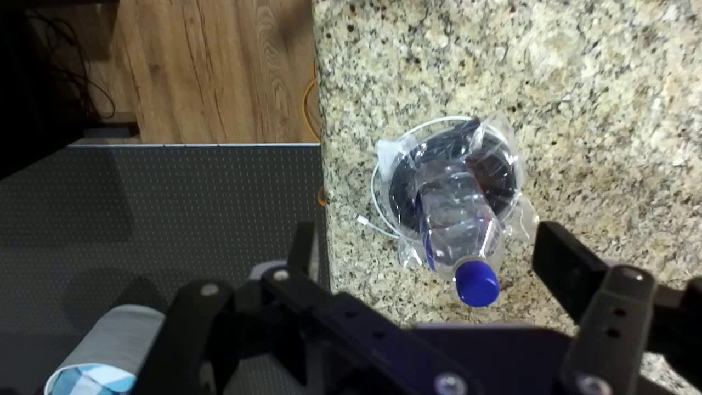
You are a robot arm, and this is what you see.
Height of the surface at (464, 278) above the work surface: 173 mm
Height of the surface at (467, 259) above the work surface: 156 mm
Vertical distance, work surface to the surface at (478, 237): 138 mm
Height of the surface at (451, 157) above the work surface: 35 mm
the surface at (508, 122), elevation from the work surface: 0 mm
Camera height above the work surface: 412 mm
